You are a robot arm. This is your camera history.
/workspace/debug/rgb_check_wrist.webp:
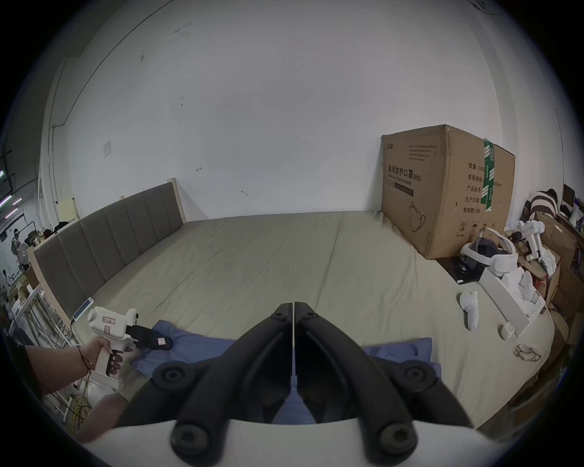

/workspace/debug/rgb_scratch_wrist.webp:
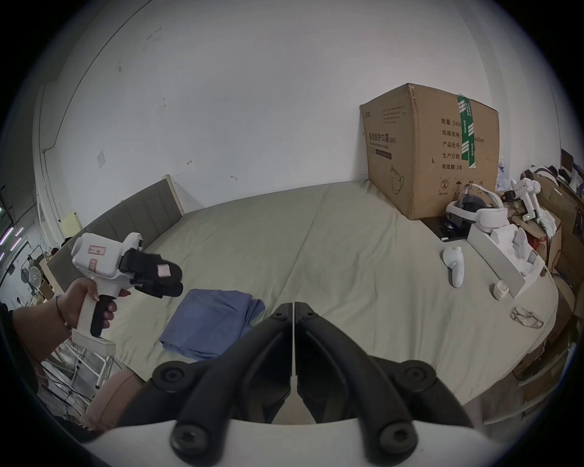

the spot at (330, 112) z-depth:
34.8 in.
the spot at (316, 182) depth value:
44.7 in.
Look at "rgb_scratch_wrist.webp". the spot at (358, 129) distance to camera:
36.1 in.
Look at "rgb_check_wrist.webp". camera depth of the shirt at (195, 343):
12.6 in.
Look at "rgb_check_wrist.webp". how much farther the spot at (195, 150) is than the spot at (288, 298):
22.5 in.
